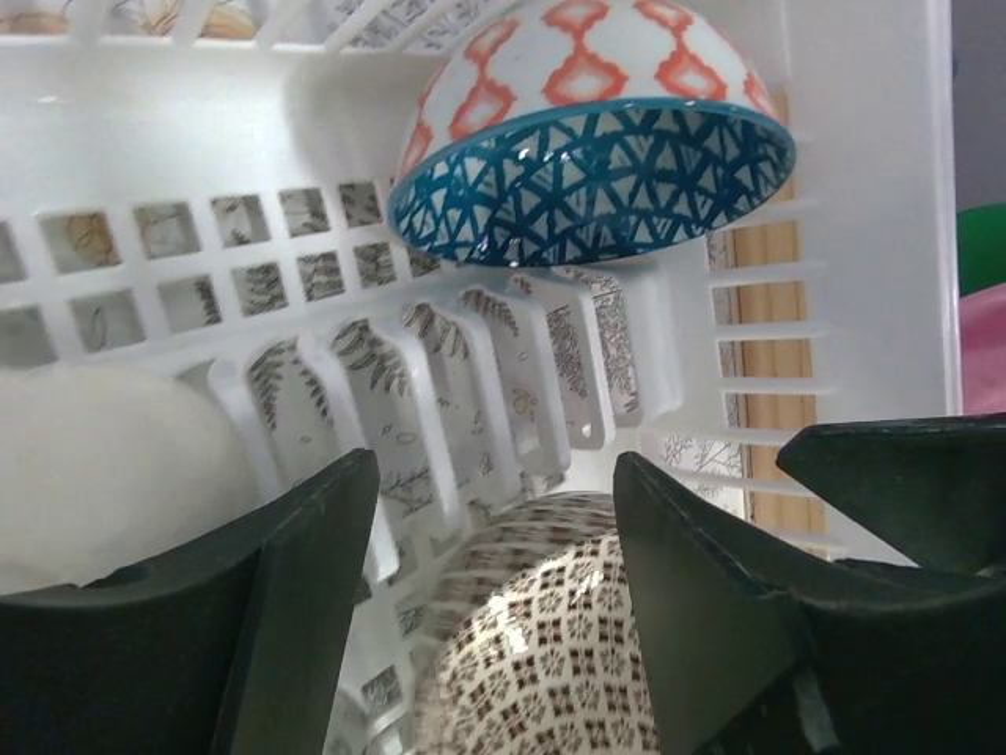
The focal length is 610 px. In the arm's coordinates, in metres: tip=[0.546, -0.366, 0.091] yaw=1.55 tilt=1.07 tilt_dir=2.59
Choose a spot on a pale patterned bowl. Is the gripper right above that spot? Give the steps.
Pale patterned bowl: pixel (594, 129)
Spot straight below the gripper: (445, 457)
Offset right in the image: about 0.077 m
Offset up in the image: about 0.112 m
Image right, in the arm's axes = (cos(yaw), sin(yaw)) = (cos(1.55), sin(1.55)) = (0.021, 1.000)
Image up, in the arm's axes = (-sin(yaw), cos(yaw)) = (-1.000, 0.021)
Move = offset right * image right + offset up * image up = 0.077 * (0.021, 1.000) + 0.112 * (-1.000, 0.021) = (-0.110, 0.079) m
New position = tip + move = (0.546, -0.366) + (-0.110, 0.079) = (0.436, -0.287) m
Length of the move = sqrt((-0.110)^2 + 0.079^2) = 0.135 m
Lined up (within 0.02 m)? 0.135 >= 0.02, so no
